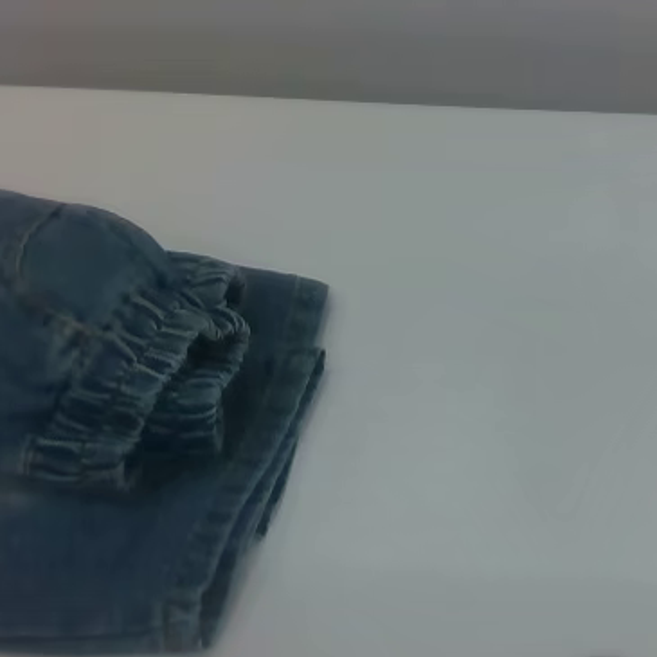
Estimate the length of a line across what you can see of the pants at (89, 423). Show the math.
Physical span ≈ 21.7 cm
Opposite edges: (73, 652), (104, 211)
Apparent span = √((104 - 73)² + (652 - 211)²) = 442 px
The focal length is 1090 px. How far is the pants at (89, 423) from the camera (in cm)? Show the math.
Depth = focal length · physical span / apparent span = 1090 · 21.7 / 442 = 53.5 cm
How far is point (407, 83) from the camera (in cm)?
78.1
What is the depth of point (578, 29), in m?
0.74
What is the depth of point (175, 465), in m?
0.52
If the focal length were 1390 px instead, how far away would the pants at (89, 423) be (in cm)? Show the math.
Depth = focal length · physical span / apparent span = 1390 · 21.7 / 442 = 68.2 cm
